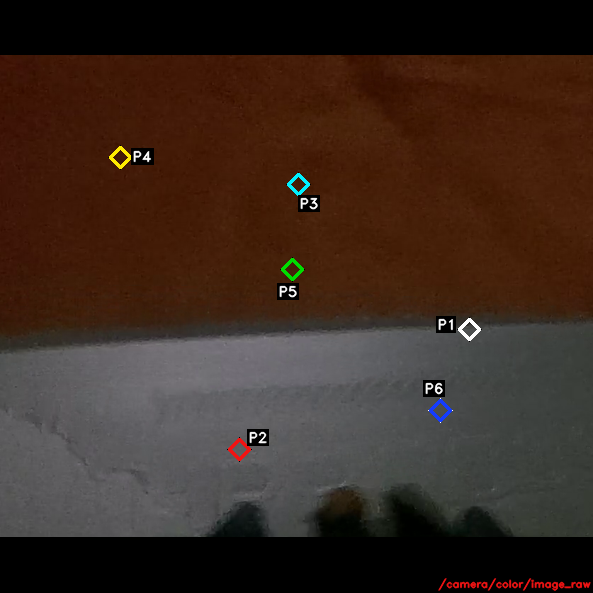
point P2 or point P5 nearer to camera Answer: point P2
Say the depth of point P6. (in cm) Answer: 17.1
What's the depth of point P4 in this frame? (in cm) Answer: 27.5
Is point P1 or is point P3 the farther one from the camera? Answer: point P3
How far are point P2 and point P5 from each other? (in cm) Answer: 9.3
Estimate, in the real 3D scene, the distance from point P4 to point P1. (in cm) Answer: 20.4
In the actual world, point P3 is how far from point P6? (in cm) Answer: 14.2
